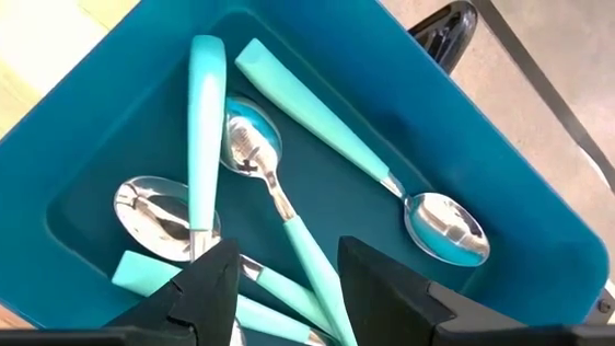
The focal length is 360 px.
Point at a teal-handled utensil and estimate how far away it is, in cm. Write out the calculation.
Location: (445, 231)
Endpoints: (236, 59), (483, 261)
Size in the image = √((483 − 236)² + (261 − 59)²) = 319 px
Physical size ≈ 19.3 cm
Depth = focal length × physical size ÷ size in the image = 360 × 19.3 ÷ 319 = 21.8 cm
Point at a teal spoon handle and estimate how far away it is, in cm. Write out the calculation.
Location: (278, 83)
Endpoints: (243, 50), (378, 181)
Size in the image = √((378 − 243)² + (181 − 50)²) = 188 px
Physical size ≈ 11.0 cm
Depth = focal length × physical size ÷ size in the image = 360 × 11.0 ÷ 188 = 21.1 cm
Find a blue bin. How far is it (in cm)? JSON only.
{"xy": [32, 240], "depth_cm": 17.1}
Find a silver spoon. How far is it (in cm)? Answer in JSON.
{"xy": [251, 141], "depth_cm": 19.5}
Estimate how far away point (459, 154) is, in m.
0.20
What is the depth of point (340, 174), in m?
0.22
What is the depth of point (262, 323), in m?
0.20
